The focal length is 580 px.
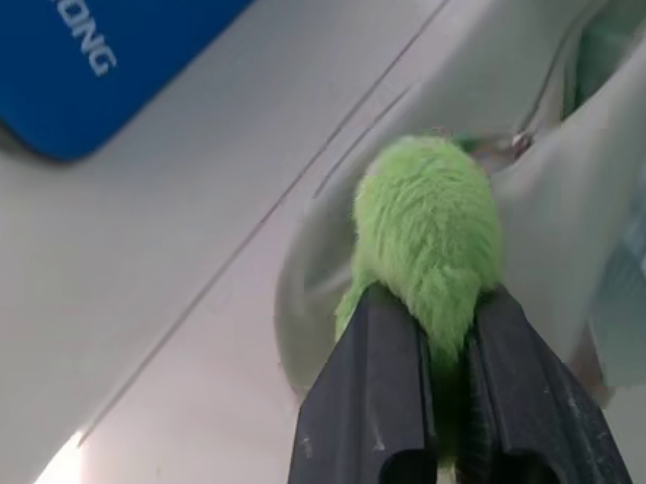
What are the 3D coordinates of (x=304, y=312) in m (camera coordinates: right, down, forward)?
(-0.004, 0.014, 0.119)

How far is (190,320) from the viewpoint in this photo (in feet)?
0.99

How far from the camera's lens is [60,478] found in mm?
267

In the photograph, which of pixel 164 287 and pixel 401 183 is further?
pixel 164 287

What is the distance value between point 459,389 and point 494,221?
0.085 feet

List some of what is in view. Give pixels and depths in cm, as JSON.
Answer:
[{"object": "lime plush", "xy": [428, 234], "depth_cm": 7.8}]

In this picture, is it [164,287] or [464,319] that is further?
[164,287]

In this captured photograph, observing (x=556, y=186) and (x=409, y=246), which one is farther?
(x=556, y=186)

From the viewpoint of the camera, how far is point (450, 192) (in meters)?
0.08

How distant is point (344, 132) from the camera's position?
0.36m

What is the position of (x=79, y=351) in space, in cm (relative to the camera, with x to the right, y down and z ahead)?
(-12.3, 5.6, 30.4)

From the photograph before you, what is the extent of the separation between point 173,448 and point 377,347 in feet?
0.74

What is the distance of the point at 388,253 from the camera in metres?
0.08

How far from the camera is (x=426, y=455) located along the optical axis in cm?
6.0

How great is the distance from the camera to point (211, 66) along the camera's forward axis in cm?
41.4

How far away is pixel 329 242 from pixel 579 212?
5.1 centimetres

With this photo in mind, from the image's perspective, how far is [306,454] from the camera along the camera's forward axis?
63 mm

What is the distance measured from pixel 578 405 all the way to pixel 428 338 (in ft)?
0.06
